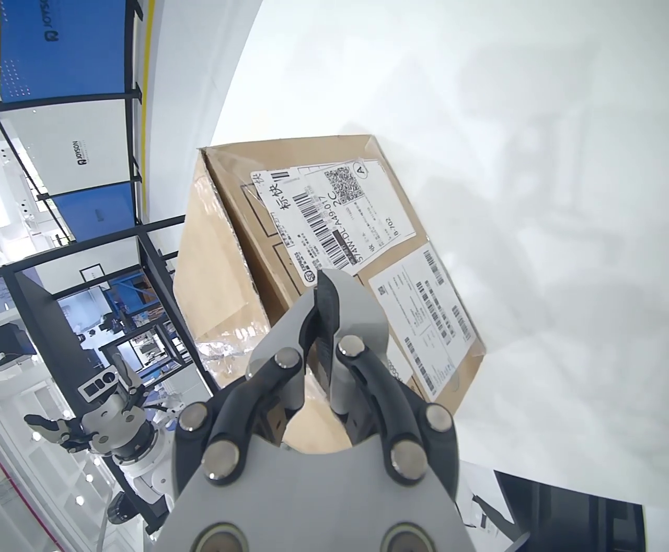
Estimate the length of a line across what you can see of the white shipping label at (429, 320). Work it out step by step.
Physical size: about 11.1 cm
Edges: (399, 261), (455, 371)
Size in pixels = sqrt((455 - 399)^2 + (371 - 261)^2) = 123 px
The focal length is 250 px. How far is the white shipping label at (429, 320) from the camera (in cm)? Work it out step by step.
Distance = focal length * physical size / size in pixels = 250 * 11.1 / 123 = 22.6 cm
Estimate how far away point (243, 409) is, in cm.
6.7
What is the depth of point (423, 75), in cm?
18.3
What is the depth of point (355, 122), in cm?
24.1
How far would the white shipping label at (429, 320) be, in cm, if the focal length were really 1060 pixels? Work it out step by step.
Distance = focal length * physical size / size in pixels = 1060 * 11.1 / 123 = 95.7 cm
